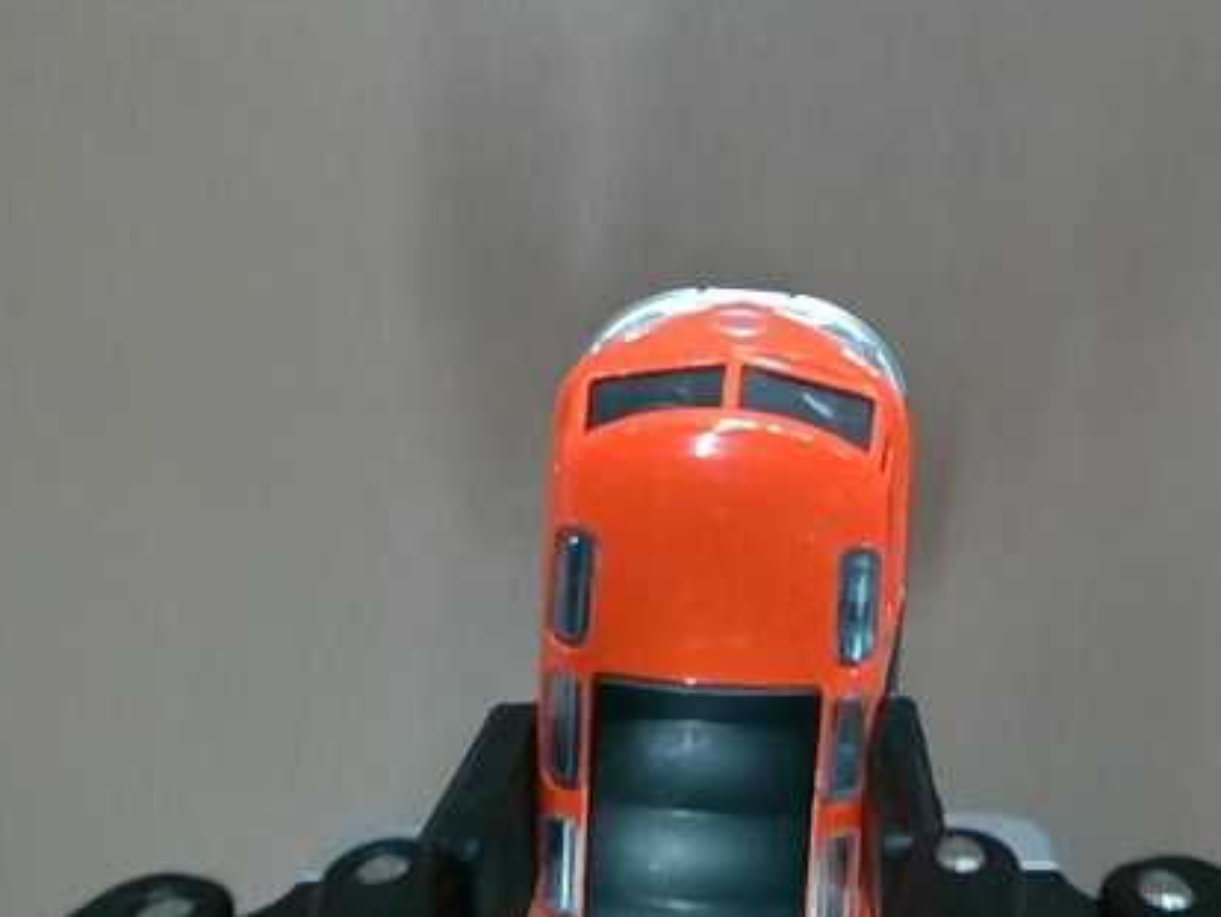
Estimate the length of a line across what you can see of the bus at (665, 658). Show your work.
True size ≈ 4.4 cm
Edges: (540, 653), (891, 667)
Apparent size = √((891 − 540)² + (667 − 653)²) = 351 px
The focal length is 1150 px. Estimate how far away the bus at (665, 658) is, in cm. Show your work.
Distance = focal length × true size / apparent size = 1150 × 4.4 / 351 = 14.4 cm
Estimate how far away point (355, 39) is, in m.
0.176
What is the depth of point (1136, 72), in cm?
17.7
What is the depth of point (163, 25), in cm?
17.6
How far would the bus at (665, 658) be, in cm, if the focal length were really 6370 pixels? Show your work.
Distance = focal length × true size / apparent size = 6370 × 4.4 / 351 = 79.9 cm
